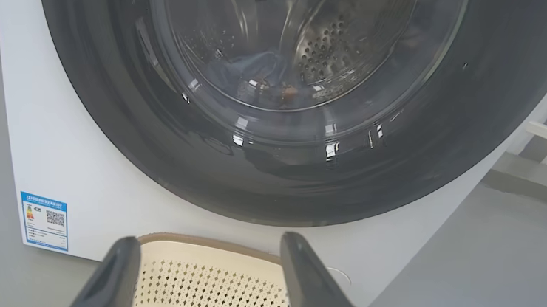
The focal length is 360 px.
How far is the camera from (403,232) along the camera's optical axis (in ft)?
1.676

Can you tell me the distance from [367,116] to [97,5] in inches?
11.62

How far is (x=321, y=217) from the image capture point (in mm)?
428

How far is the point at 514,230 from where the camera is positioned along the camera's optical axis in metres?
1.162

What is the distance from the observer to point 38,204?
45.9cm

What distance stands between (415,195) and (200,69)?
0.889 feet

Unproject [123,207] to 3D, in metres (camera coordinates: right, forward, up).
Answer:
(-0.203, 0.467, -0.074)

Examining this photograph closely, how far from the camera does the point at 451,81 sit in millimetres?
369

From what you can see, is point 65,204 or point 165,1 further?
point 65,204

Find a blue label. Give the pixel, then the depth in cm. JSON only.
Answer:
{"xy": [45, 221], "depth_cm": 47.4}

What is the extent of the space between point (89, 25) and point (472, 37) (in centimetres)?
34.3

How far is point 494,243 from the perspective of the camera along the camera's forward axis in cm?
105.1

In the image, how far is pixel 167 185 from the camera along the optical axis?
1.331ft

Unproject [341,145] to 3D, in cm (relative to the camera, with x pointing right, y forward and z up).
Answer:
(7.4, 41.6, 0.8)

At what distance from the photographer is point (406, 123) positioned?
39.4cm

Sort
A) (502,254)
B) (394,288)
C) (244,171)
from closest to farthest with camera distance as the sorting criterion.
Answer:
(244,171) → (394,288) → (502,254)

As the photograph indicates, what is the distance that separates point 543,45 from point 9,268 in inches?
26.76

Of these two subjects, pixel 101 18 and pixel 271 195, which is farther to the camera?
pixel 271 195
